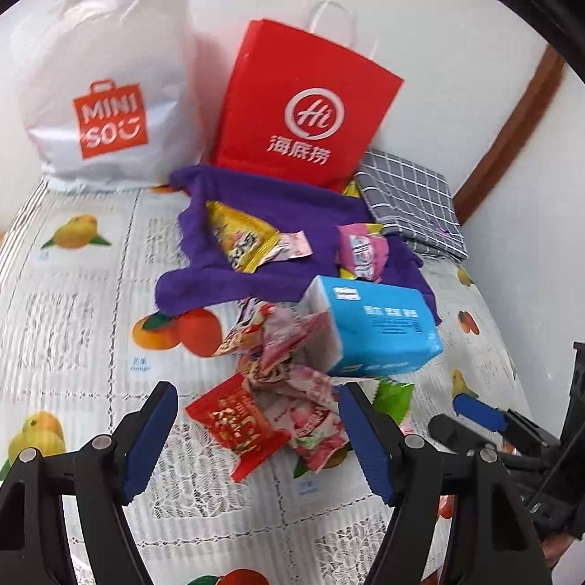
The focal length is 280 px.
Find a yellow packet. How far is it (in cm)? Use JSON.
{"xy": [244, 237], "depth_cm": 28.2}
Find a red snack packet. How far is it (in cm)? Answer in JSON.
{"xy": [227, 411], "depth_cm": 20.1}
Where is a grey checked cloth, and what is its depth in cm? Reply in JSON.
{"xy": [408, 196], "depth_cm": 48.9}
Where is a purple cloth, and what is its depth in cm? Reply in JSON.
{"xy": [292, 207], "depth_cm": 41.3}
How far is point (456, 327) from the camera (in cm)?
39.2
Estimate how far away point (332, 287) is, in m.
0.26
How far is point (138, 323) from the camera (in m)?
0.24
